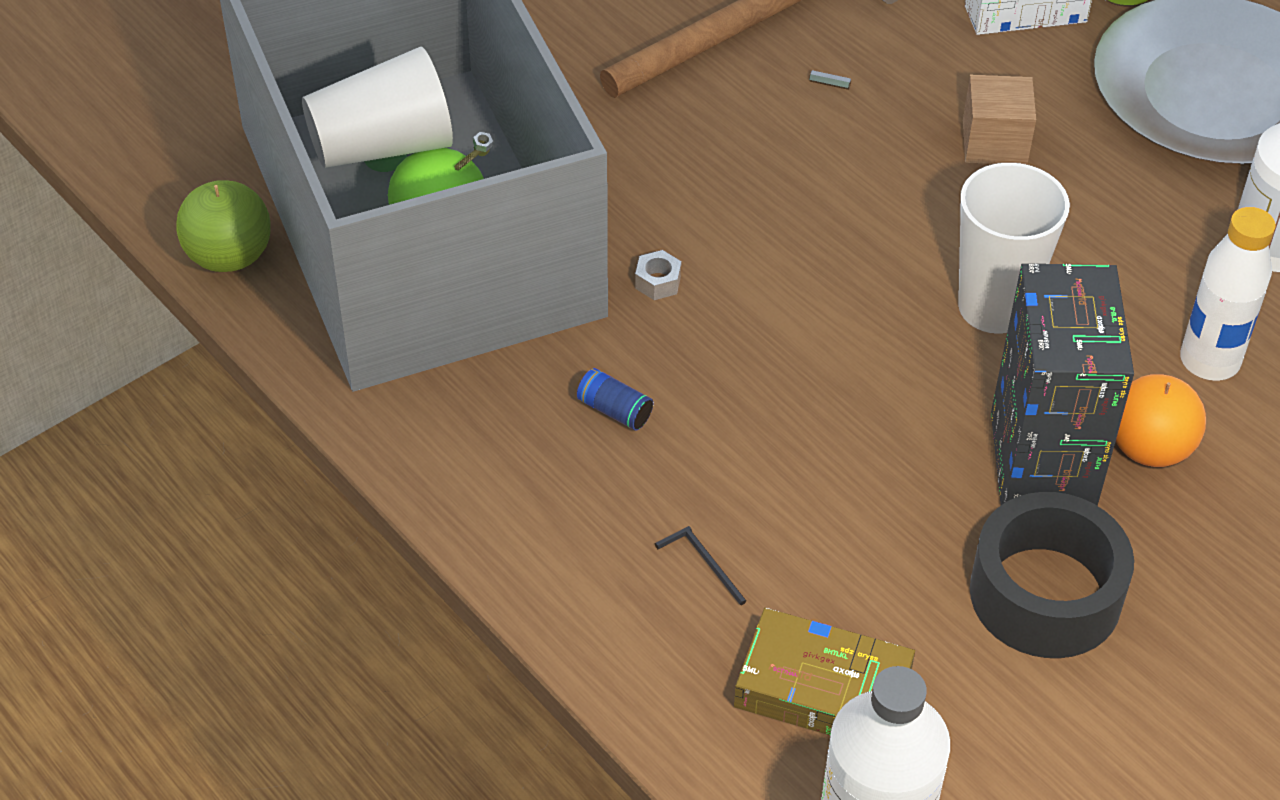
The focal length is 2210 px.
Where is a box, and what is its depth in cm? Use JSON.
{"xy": [1061, 381], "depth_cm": 142.9}
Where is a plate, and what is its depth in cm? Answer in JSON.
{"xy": [1195, 75], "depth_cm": 183.2}
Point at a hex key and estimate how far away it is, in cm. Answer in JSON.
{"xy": [706, 557], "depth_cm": 151.5}
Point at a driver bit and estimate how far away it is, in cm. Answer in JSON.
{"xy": [830, 80], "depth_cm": 182.1}
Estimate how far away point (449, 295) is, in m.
1.577
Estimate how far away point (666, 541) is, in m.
1.524
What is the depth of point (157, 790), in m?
2.237
